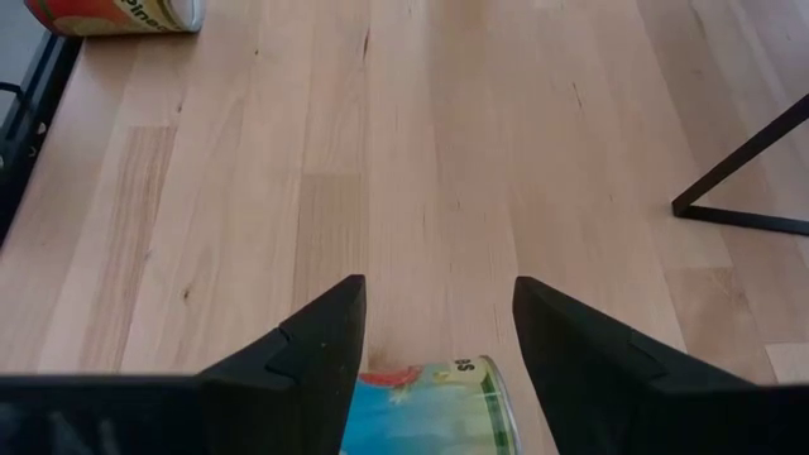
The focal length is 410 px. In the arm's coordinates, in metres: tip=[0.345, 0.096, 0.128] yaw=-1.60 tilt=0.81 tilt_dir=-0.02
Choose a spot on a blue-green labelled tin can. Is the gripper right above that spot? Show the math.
Blue-green labelled tin can: at (435, 407)
Where the gripper would land: (423, 366)
Gap right in the picture ≈ 0.002 m
Gap up in the picture ≈ -0.024 m
Picture right, in the arm's axes = (cos(yaw), sin(yaw)) = (cos(-1.60), sin(-1.60)) = (-0.029, -1.000)
Picture up, in the arm's axes = (-sin(yaw), cos(yaw)) = (1.000, -0.029)
Move = gap right × picture right + gap up × picture up = 0.002 × (-0.029, -1.000) + (-0.024) × (1.000, -0.029) = (-0.024, -0.001) m
Target = tip + move = (0.345, 0.096) + (-0.024, -0.001) = (0.321, 0.095) m
Length of the move = √((-0.024)² + (-0.001)²) = 0.024 m
Lined up (within 0.02 m)? 0.024 ≥ 0.02, so no
